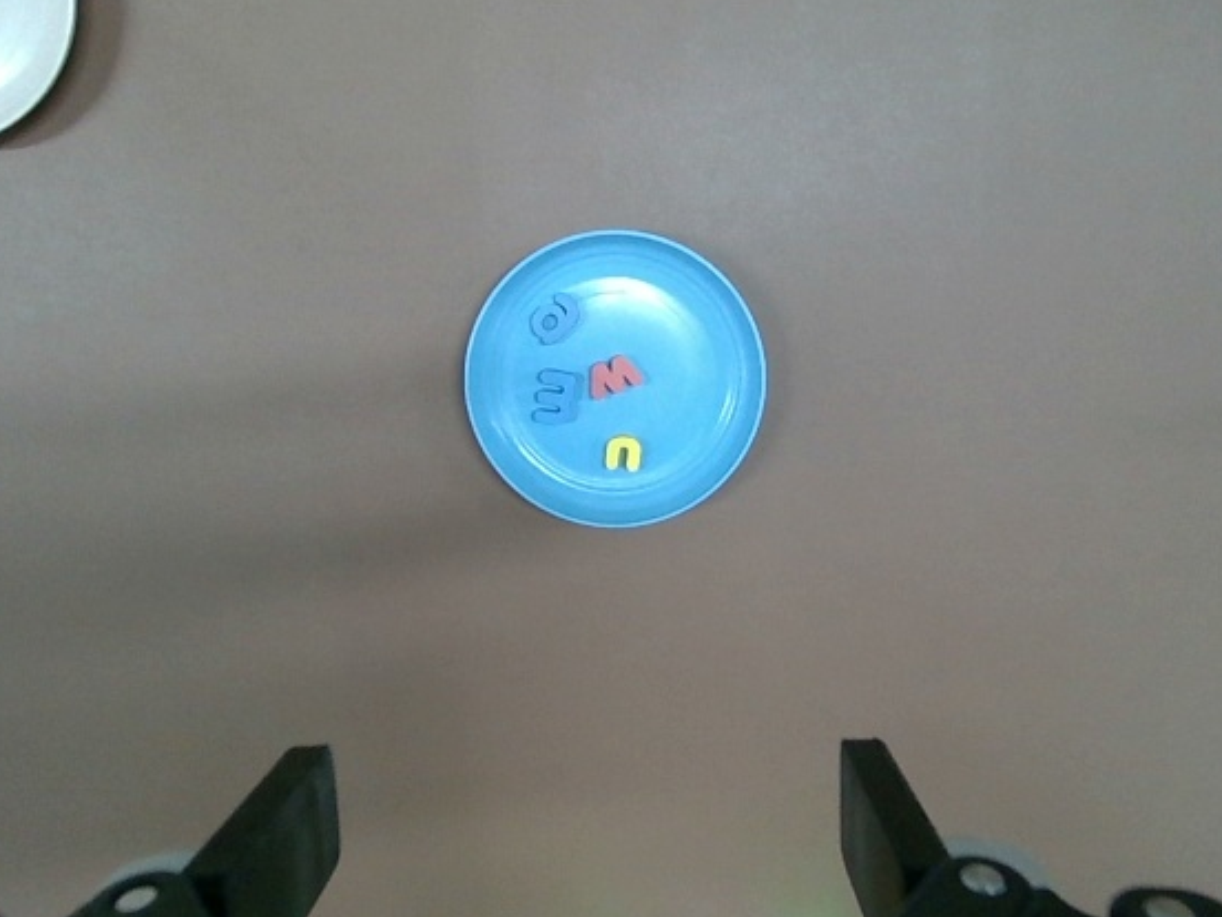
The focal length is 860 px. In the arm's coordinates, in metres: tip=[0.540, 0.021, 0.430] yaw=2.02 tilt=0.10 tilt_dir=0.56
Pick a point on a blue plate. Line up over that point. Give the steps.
Blue plate: at (614, 359)
Going straight down, the gripper lands at: (616, 393)
Gap right in the picture ≈ -0.001 m
Gap up in the picture ≈ 0.023 m
Picture right, in the arm's axes = (cos(yaw), sin(yaw)) = (cos(2.02), sin(2.02)) = (-0.434, 0.901)
Picture up, in the arm's axes = (-sin(yaw), cos(yaw)) = (-0.901, -0.434)
Move = gap right · picture right + gap up · picture up = -0.001 · (-0.434, 0.901) + 0.023 · (-0.901, -0.434) = (-0.020, -0.011) m
Target = tip + move = (0.540, 0.021) + (-0.020, -0.011) = (0.520, 0.010) m
Length of the move = √((-0.020)² + (-0.011)²) = 0.023 m
Lined up to begin with (within 0.02 m)? 0.023 ≥ 0.02, so no
